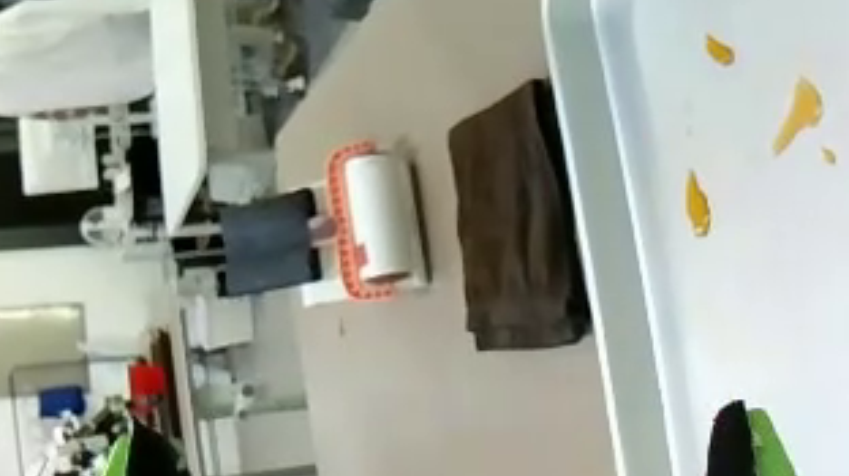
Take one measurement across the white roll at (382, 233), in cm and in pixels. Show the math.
Real size ≈ 10.4 cm
Opposite edges: (374, 156), (388, 281)
Apparent size = √((388 − 374)² + (281 − 156)²) = 126 px
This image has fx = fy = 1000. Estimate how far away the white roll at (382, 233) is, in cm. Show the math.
Distance = focal length × real size ÷ apparent size = 1000 × 10.4 ÷ 126 = 82.5 cm
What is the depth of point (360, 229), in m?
0.815
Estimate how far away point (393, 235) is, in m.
0.810
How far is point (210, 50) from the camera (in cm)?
204.1
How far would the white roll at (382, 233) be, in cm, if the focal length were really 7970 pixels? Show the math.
Distance = focal length × real size ÷ apparent size = 7970 × 10.4 ÷ 126 = 657.8 cm
